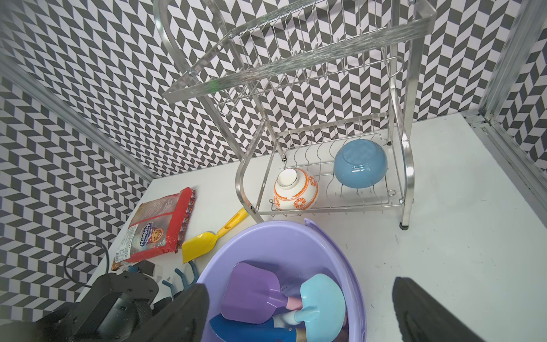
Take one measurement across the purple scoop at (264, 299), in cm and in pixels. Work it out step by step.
Actual span ≈ 11.2 cm
Edges: (226, 287), (292, 309)
Apparent span = √((292 − 226)² + (309 − 287)²) = 70 px
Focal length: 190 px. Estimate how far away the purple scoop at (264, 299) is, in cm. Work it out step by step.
Distance from the camera = focal length × actual span / apparent span = 190 × 11.2 / 70 = 30.4 cm
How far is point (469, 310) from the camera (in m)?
0.283
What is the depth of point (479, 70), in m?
0.442
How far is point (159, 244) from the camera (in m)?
0.515
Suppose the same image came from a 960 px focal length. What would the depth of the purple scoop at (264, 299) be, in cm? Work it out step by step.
Distance from the camera = focal length × actual span / apparent span = 960 × 11.2 / 70 = 153.6 cm
